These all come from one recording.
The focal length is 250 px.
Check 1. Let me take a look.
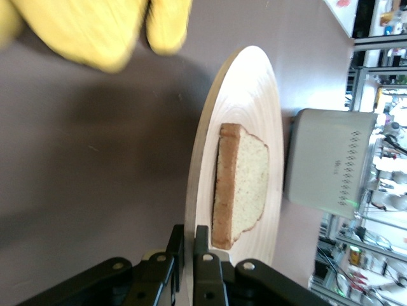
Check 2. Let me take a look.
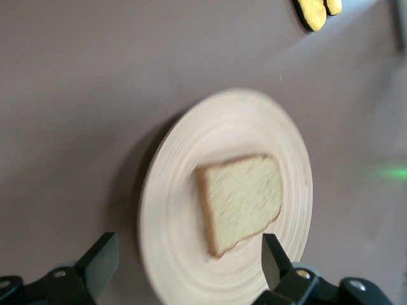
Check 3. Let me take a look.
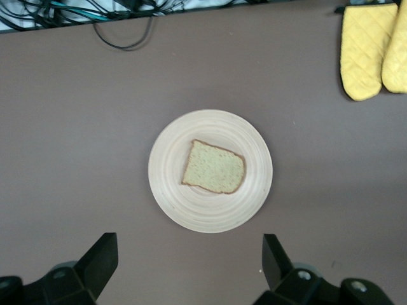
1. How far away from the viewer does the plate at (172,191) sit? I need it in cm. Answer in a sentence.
I'd estimate 63.3cm.
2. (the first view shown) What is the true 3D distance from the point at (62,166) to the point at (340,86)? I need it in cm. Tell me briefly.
Best guess: 109.1cm.
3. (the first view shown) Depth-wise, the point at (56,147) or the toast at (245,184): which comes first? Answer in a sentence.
I'd say the point at (56,147).
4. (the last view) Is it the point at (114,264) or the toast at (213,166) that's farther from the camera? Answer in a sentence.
The toast at (213,166) lies farther out.
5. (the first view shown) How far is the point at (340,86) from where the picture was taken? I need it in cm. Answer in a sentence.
It's 100.6cm away.
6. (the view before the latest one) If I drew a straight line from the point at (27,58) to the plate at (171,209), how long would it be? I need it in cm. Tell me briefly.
Roughly 19.8cm in a straight line.
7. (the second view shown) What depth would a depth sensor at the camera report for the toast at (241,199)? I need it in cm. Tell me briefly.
Around 33.6cm.
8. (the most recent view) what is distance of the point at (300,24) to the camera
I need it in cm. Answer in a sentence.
Its depth is about 62.3cm.
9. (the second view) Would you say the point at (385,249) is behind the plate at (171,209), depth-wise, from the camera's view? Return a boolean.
true
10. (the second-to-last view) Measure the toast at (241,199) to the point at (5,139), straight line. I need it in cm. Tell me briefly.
Looks like 26.4cm.
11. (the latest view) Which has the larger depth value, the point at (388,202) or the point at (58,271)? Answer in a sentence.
It's the point at (388,202).
